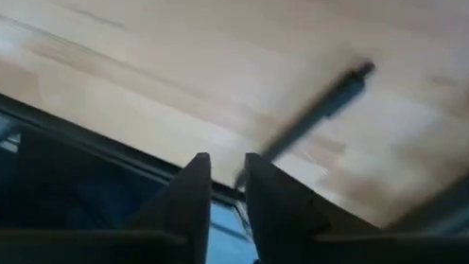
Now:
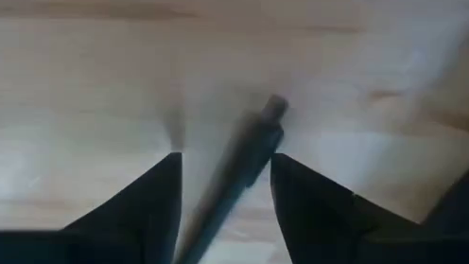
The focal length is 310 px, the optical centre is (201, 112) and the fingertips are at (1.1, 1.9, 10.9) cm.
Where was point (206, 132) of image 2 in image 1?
[314, 72]
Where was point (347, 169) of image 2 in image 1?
[401, 128]
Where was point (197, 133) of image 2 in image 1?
[307, 72]
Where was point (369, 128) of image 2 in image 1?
[426, 102]
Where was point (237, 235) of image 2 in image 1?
[305, 154]
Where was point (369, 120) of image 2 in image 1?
[428, 97]
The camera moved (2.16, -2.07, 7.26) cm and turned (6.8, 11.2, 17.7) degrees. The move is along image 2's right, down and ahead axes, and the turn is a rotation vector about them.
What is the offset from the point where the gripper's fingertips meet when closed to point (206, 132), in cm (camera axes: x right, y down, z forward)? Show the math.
Match in image 1: (314, 72)
Lens distortion: small
Without the rotation = (314, 72) rotated by (-6.8, -11.2, -17.7) degrees = (238, 88)
Disparity in y = 88 - 132 = -44 px
Pixels from centre = 88 - 112 = -24 px
Depth = (focal length * move down - pixels from centre * move ahead) / disparity = (310 * (-2.07) - (-24) * 7.26) / (-44) = (-641.7 - (-174.24)) / (-44) = -467.46 / (-44) = 10.6 cm
Right of the camera = (x - centre x) * depth / focal length = (206 - 201) * 10.6 / 310 = 0.2 cm
Down from the camera = (y - centre y) * depth / focal length = (132 - 112) * 10.6 / 310 = 0.7 cm
Offset = (right, down, depth) - fingertips = (0.2, 0.7, 10.6) - (1.1, 1.9, 10.9) = (-0.9, -1.2, -0.3) cm
Between the fingers? maybe
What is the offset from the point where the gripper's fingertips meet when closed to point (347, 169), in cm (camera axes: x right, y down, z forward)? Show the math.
Match in image 1: (401, 128)
Lens distortion: small
Without the rotation = (401, 128) rotated by (-6.8, -11.2, -17.7) degrees = (326, 114)
Disparity in y = 114 - 169 = -55 px
Pixels from centre = 114 - 112 = 2 px
Depth = (focal length * move down - pixels from centre * move ahead) / disparity = (310 * (-2.07) - 2 * 7.26) / (-55) = (-641.7 - 14.52) / (-55) = -656.22 / (-55) = 11.9 cm
Right of the camera = (x - centre x) * depth / focal length = (347 - 201) * 11.9 / 310 = 5.6 cm
Down from the camera = (y - centre y) * depth / focal length = (169 - 112) * 11.9 / 310 = 2.2 cm
Offset = (right, down, depth) - fingertips = (5.6, 2.2, 11.9) - (1.1, 1.9, 10.9) = (4.5, 0.3, 1.0) cm
Between the fingers? maybe
